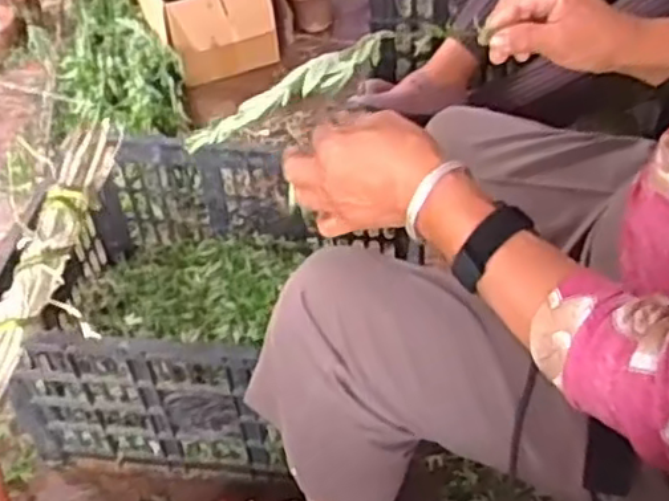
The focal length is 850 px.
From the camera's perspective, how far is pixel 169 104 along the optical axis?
1.72 meters

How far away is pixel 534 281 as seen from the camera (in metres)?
0.54

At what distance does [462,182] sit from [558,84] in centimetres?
99.8

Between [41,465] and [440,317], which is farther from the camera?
[41,465]

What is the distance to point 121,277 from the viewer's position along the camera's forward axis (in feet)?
4.11

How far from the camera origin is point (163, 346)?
36.89 inches

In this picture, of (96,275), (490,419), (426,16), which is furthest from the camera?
(426,16)

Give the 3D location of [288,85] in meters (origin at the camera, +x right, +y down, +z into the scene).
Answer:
(-0.034, -0.125, 0.655)

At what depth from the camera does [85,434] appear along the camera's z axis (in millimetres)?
1132

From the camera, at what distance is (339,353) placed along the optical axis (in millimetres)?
686

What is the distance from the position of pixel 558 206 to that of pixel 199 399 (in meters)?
0.48

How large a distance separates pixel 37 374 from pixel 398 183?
2.091 feet

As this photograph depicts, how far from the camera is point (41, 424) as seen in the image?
1.10 m

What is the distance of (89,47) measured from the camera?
74.19 inches

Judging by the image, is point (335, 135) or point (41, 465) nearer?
point (335, 135)

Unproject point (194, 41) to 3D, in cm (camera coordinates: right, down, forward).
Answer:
(-27.6, -41.4, 173.8)

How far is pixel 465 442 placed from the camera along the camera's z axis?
0.68 m

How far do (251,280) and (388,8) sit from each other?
0.75 meters

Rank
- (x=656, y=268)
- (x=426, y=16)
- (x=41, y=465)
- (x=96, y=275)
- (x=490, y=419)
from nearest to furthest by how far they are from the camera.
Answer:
(x=656, y=268), (x=490, y=419), (x=41, y=465), (x=96, y=275), (x=426, y=16)

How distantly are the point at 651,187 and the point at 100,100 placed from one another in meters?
1.39

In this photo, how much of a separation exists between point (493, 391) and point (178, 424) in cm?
54.4

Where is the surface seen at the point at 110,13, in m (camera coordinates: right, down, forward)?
(-0.486, -0.517, 1.930)

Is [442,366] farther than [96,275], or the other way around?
[96,275]
